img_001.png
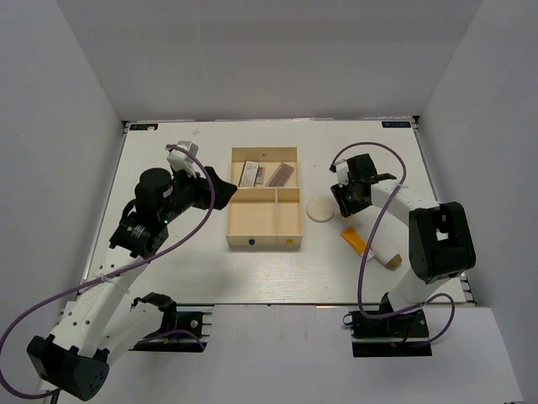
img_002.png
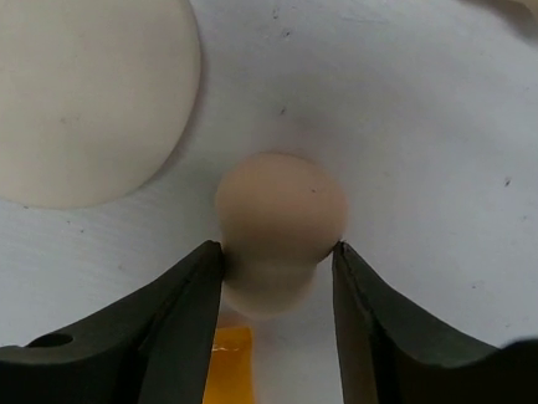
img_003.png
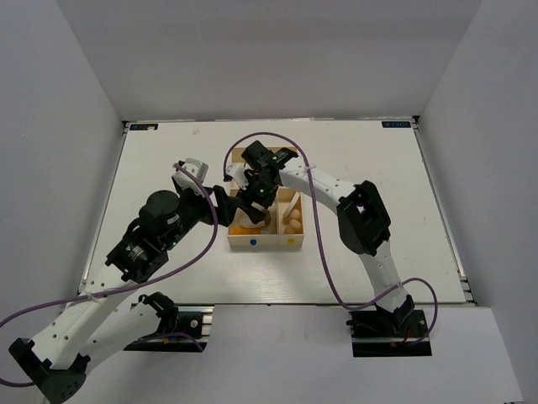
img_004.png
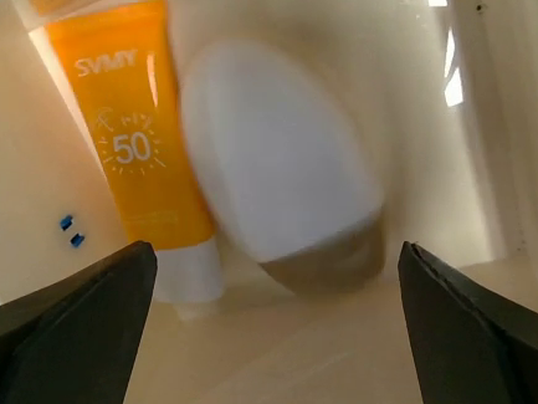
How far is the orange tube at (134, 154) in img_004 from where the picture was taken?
18.1 centimetres.
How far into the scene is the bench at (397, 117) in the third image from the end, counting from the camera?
15.3 centimetres.
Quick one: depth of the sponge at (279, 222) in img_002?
13.1 centimetres.
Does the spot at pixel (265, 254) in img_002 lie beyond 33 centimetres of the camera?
No.
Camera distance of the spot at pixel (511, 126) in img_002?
15.5 centimetres.
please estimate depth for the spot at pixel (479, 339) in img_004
8.5 centimetres.
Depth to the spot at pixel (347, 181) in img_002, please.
16.3 centimetres.
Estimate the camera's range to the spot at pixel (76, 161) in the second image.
15.0 centimetres.
